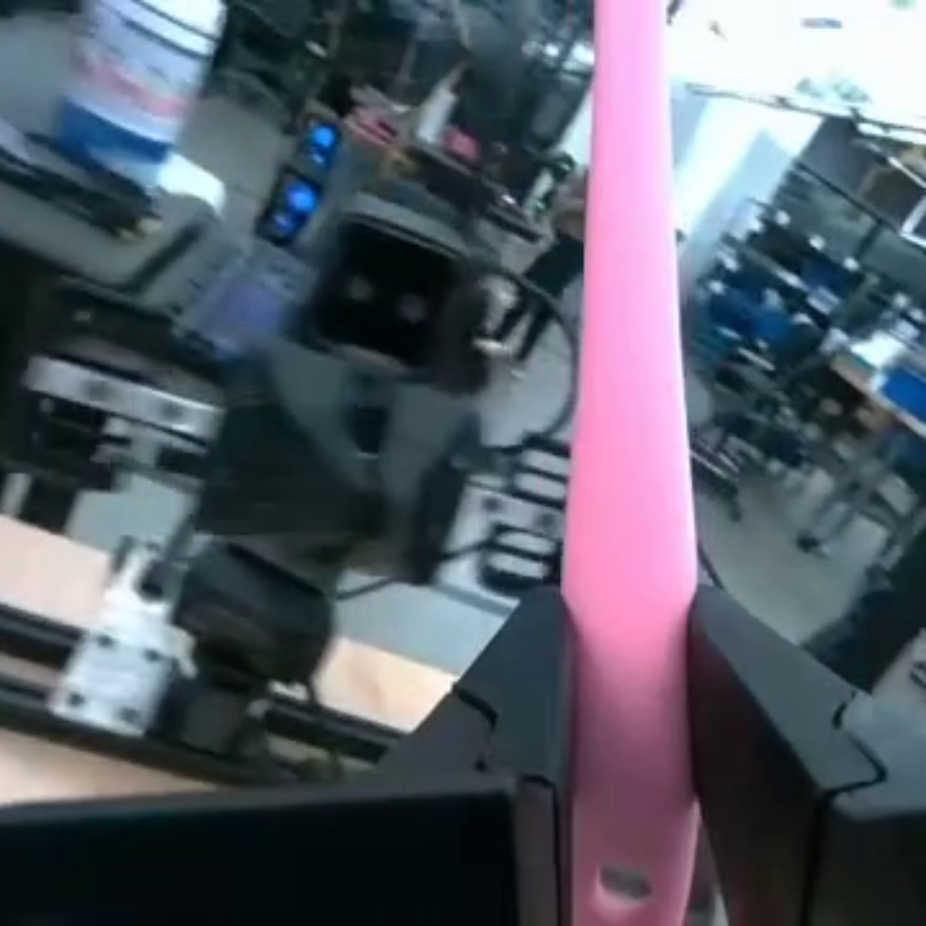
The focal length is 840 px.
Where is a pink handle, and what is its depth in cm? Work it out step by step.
Pixel: (636, 387)
Edge pixels: (572, 462), (688, 462)
Size in pixels = 688 - 572 = 116 px
Physical size: about 1.4 cm
Depth = focal length * physical size / size in pixels = 840 * 1.4 / 116 = 10.1 cm
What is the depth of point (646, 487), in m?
0.10
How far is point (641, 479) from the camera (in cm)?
10.0
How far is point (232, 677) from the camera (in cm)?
48.2
